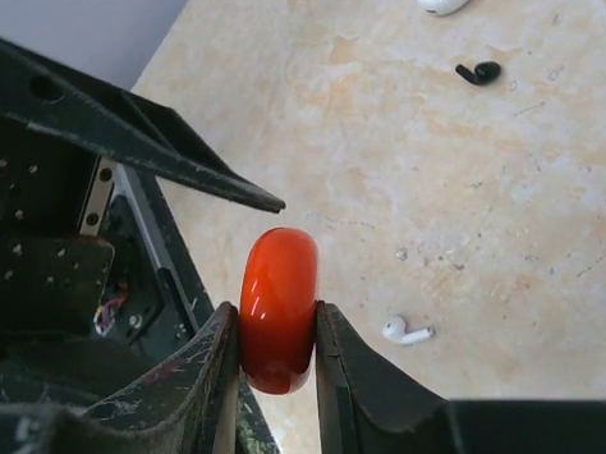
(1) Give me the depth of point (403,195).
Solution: Its depth is about 14.0 inches.
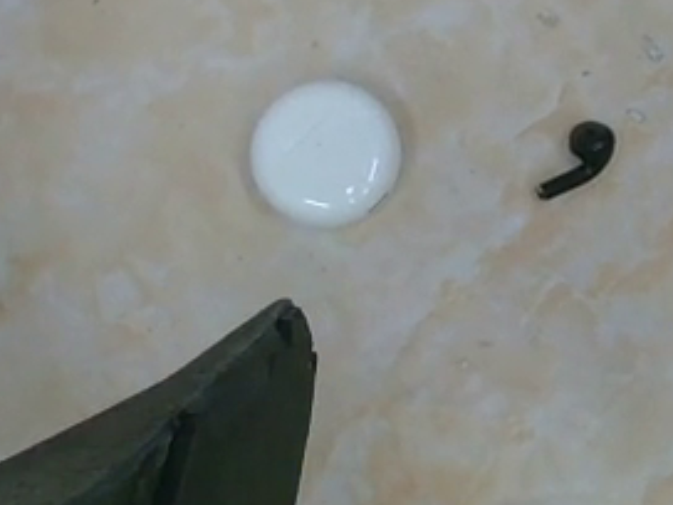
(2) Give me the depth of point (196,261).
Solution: Its depth is about 13.5 inches.
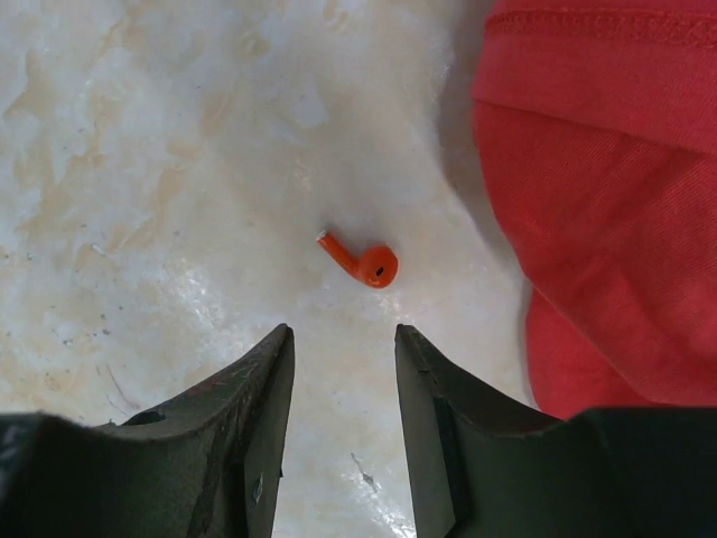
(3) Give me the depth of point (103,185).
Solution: Its depth is about 6.7 inches.
